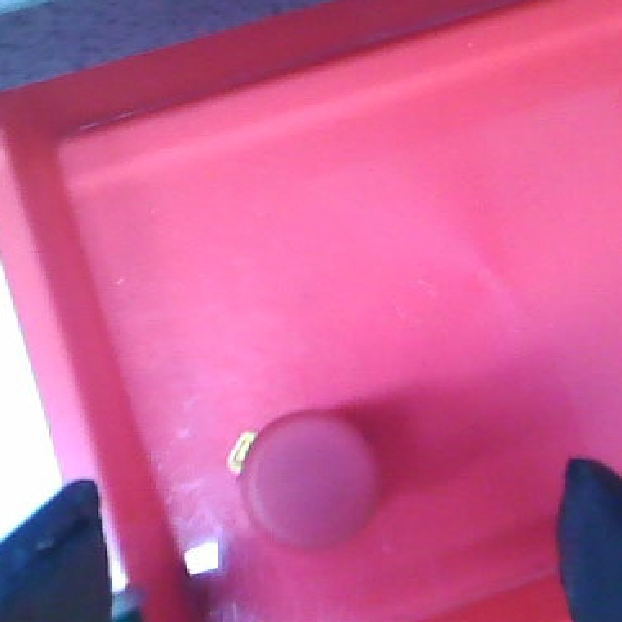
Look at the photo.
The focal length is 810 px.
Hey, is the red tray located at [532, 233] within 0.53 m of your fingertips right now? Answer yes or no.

Yes.

